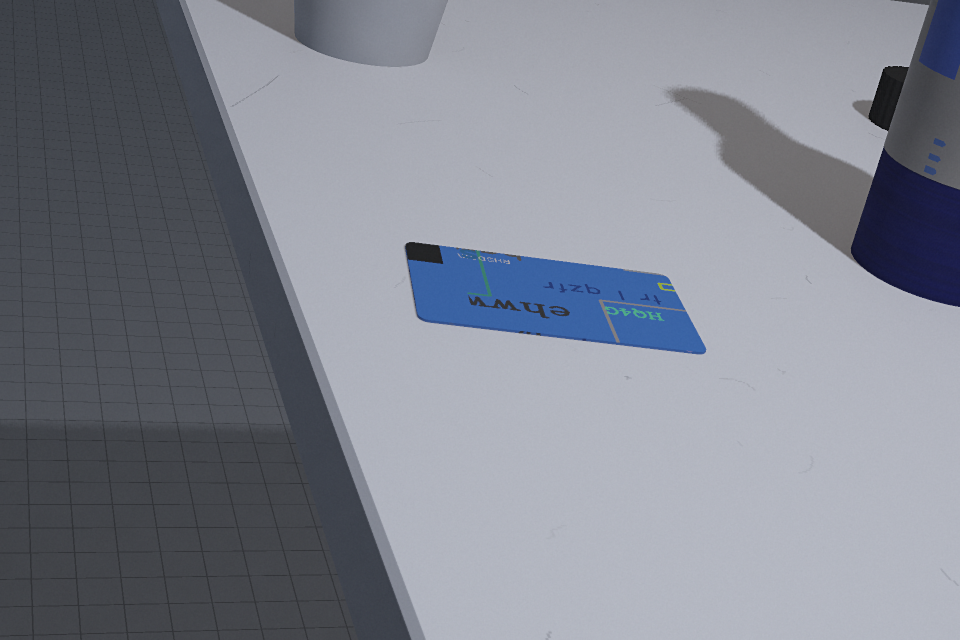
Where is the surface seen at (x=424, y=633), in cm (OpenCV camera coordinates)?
(-1.1, 6.2, 29.5)

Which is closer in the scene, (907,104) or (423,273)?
(423,273)

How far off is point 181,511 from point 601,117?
1.384m

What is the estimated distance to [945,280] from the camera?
0.506 m

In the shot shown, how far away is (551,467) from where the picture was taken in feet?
1.186

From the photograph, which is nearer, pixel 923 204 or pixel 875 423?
pixel 875 423

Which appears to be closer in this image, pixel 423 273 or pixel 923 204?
pixel 423 273

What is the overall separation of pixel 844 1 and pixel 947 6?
0.482 meters

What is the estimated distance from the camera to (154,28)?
3.723 m

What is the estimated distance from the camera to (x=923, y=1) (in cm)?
503.6

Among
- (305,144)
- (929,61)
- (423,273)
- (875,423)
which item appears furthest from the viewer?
(305,144)

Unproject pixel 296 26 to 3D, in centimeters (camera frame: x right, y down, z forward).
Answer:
(-7.9, -12.6, 64.3)

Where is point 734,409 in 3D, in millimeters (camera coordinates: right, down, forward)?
(69, 24, 408)

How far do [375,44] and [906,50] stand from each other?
1.217 ft

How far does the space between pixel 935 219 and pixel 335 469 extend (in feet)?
0.800

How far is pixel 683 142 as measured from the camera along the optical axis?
2.025ft

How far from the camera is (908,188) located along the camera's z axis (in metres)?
0.504

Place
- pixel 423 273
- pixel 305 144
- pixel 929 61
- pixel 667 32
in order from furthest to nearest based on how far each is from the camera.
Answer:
pixel 667 32, pixel 305 144, pixel 929 61, pixel 423 273

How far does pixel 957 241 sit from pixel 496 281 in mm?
162

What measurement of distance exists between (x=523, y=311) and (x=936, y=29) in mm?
174

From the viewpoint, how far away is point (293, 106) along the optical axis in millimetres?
564

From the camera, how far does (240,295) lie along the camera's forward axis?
2482 millimetres

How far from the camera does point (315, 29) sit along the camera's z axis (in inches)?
24.77
